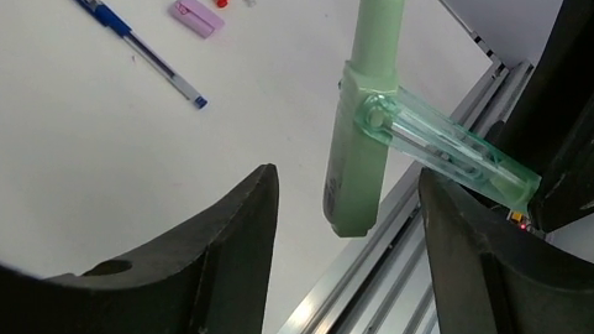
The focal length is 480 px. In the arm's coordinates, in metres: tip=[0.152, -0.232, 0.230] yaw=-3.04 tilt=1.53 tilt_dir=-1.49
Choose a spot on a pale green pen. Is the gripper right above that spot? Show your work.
Pale green pen: at (378, 115)
Where the gripper would land: (353, 182)
Gap right in the picture ≈ -0.018 m (measured in the arm's xy plane; from this camera angle, the point appears right of the landing spot)
Gap up in the picture ≈ -0.006 m (measured in the arm's xy plane; from this camera angle, the point appears above the landing spot)
Picture right, in the arm's axes = (cos(yaw), sin(yaw)) = (cos(-3.04), sin(-3.04)) = (-0.995, -0.101)
Picture up, in the arm's axes = (-sin(yaw), cos(yaw)) = (0.101, -0.995)
Move = gap right × picture right + gap up × picture up = -0.018 × (-0.995, -0.101) + (-0.006) × (0.101, -0.995) = (0.017, 0.008) m
New position = tip + move = (0.152, -0.232) + (0.017, 0.008) = (0.169, -0.224) m
Length of the move = √(0.017² + 0.008²) = 0.019 m
Lined up (within 0.02 m)? 0.019 < 0.02, so yes
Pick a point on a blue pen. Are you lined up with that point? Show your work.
Blue pen: at (104, 15)
Where the gripper would land: (353, 182)
Gap right in the picture ≈ -0.101 m
Gap up in the picture ≈ 0.218 m
Picture right, in the arm's axes = (cos(yaw), sin(yaw)) = (cos(-3.04), sin(-3.04)) = (-0.995, -0.101)
Picture up, in the arm's axes = (-sin(yaw), cos(yaw)) = (0.101, -0.995)
Move = gap right × picture right + gap up × picture up = -0.101 × (-0.995, -0.101) + 0.218 × (0.101, -0.995) = (0.123, -0.207) m
New position = tip + move = (0.152, -0.232) + (0.123, -0.207) = (0.275, -0.439) m
Length of the move = √(0.123² + (-0.207)²) = 0.241 m
Lined up (within 0.02 m)? 0.241 ≥ 0.02, so no
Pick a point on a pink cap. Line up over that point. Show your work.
Pink cap: at (189, 10)
Where the gripper would land: (353, 182)
Gap right in the picture ≈ -0.043 m
Gap up in the picture ≈ 0.256 m
Picture right, in the arm's axes = (cos(yaw), sin(yaw)) = (cos(-3.04), sin(-3.04)) = (-0.995, -0.101)
Picture up, in the arm's axes = (-sin(yaw), cos(yaw)) = (0.101, -0.995)
Move = gap right × picture right + gap up × picture up = -0.043 × (-0.995, -0.101) + 0.256 × (0.101, -0.995) = (0.069, -0.250) m
New position = tip + move = (0.152, -0.232) + (0.069, -0.250) = (0.221, -0.482) m
Length of the move = √(0.069² + (-0.250)²) = 0.259 m
Lined up to begin with (within 0.02 m)? 0.259 ≥ 0.02, so no
